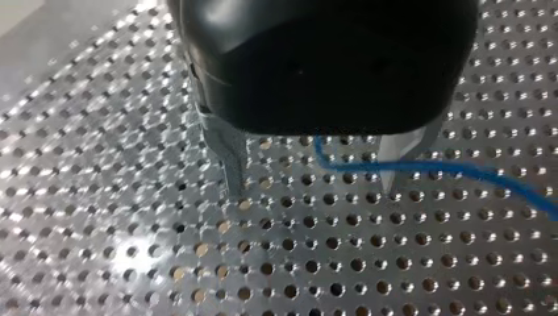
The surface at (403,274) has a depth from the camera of 249 millimetres.
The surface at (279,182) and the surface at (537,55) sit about 215 millimetres from each other.
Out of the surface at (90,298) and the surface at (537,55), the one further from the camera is the surface at (537,55).
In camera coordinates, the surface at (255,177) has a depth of 270 millimetres.
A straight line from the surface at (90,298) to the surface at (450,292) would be 221 millimetres long.
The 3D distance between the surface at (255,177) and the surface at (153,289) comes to 95 millimetres.
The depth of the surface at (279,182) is 269 millimetres.
